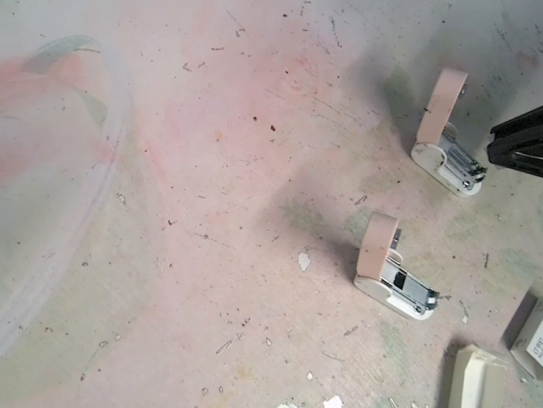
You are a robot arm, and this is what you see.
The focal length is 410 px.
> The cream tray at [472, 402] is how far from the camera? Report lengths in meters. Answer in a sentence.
It's 0.326 metres away.
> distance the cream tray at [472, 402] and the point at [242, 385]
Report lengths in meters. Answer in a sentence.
My estimate is 0.174 metres.
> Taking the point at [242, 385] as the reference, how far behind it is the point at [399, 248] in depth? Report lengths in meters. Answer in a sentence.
The point at [399, 248] sits 0.075 metres further back.
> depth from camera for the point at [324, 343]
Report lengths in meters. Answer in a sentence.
The depth is 0.299 metres.
